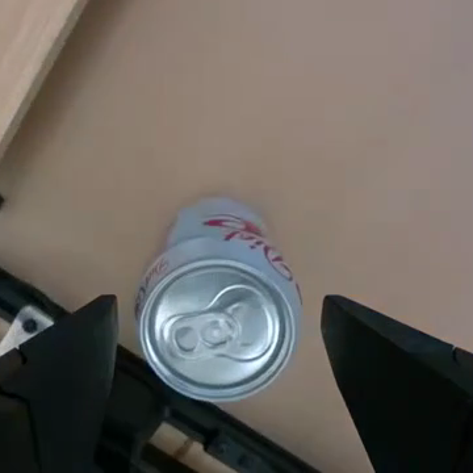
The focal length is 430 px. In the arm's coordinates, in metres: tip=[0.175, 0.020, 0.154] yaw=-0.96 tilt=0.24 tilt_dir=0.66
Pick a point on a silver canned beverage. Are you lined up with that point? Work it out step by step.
Silver canned beverage: at (220, 304)
Going straight down, the gripper lands at: (219, 314)
Gap right in the picture ≈ 0.000 m
Gap up in the picture ≈ 0.003 m
Picture right, in the arm's axes = (cos(yaw), sin(yaw)) = (cos(-0.96), sin(-0.96)) = (0.574, -0.819)
Picture up, in the arm's axes = (-sin(yaw), cos(yaw)) = (0.819, 0.574)
Move = gap right * picture right + gap up * picture up = 0.000 * (0.574, -0.819) + 0.003 * (0.819, 0.574) = (0.002, 0.002) m
Goal = tip + move = (0.175, 0.020) + (0.002, 0.002) = (0.177, 0.022) m
Distance to move = sqrt(0.002^2 + 0.002^2) = 0.003 m
Lined up (within 0.02 m)? 0.003 < 0.02, so yes
